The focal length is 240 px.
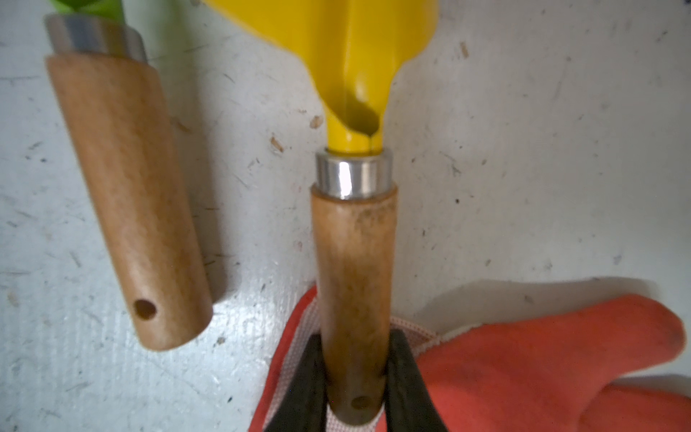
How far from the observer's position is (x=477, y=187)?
9.7 cm

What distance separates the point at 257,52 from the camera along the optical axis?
8.4 centimetres

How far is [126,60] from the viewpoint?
62mm

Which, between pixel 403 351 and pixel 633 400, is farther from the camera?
pixel 633 400

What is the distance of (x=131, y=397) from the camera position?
9.7 cm

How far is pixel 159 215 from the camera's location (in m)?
0.07

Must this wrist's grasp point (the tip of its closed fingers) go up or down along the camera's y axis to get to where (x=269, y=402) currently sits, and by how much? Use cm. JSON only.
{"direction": "down", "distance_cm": 2.1}

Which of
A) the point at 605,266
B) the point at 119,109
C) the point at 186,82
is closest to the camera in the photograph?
the point at 119,109

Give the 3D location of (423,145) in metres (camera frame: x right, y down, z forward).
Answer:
(0.028, -0.023, 0.093)

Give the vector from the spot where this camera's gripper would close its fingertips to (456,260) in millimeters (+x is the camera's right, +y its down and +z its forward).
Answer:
(43, -32, 5)

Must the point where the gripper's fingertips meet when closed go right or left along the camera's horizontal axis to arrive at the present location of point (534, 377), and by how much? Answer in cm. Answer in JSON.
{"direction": "right", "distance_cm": 6.9}

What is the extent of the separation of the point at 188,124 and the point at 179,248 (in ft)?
0.13

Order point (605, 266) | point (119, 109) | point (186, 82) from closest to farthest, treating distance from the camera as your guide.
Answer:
point (119, 109), point (186, 82), point (605, 266)

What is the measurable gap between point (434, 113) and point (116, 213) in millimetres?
105

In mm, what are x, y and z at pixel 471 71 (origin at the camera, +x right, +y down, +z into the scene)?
(45, -49, 91)

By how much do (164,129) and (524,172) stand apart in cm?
12.7

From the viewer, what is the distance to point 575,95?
0.10 meters

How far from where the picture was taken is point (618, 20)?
0.09 m

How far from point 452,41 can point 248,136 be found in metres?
0.08

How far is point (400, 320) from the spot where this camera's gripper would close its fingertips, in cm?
2.2

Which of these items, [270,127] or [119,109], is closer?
[119,109]

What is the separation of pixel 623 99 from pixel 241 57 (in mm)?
149

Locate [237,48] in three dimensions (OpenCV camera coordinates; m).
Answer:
(-0.039, -0.052, 0.083)

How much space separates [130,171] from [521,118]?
132 millimetres

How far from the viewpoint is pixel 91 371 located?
94 mm

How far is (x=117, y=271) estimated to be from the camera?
0.233 feet
